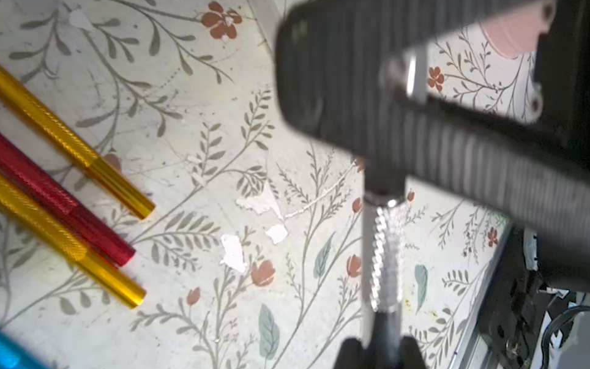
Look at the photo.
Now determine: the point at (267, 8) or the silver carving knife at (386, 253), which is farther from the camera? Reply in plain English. My answer is the point at (267, 8).
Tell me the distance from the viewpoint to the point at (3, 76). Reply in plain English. It's about 15.6 cm away.
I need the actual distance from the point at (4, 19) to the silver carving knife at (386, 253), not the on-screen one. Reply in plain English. They're about 16.0 cm apart.
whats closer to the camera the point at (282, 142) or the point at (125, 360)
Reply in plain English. The point at (125, 360) is closer to the camera.
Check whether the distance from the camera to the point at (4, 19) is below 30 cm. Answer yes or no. yes
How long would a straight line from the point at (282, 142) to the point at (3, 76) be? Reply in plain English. My estimate is 11.1 cm.
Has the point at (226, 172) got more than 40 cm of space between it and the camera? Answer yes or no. no
